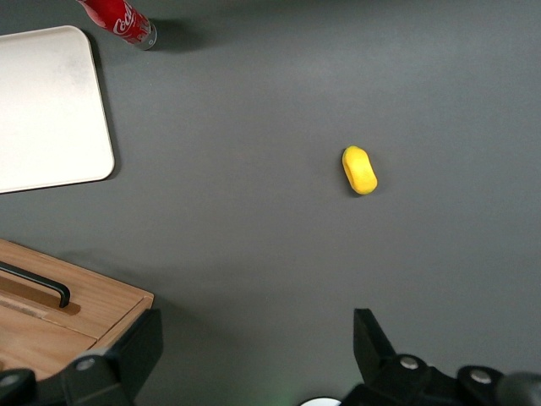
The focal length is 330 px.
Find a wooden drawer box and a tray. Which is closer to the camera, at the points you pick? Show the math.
Wooden drawer box: pixel (59, 313), depth ≈ 48.3 cm
Tray: pixel (46, 106), depth ≈ 58.4 cm
Depths: 48.3 < 58.4
Closer: wooden drawer box
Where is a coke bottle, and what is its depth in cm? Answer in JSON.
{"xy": [118, 21], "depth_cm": 45.2}
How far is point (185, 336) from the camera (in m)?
0.642
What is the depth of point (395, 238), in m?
0.595
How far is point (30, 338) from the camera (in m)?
0.444
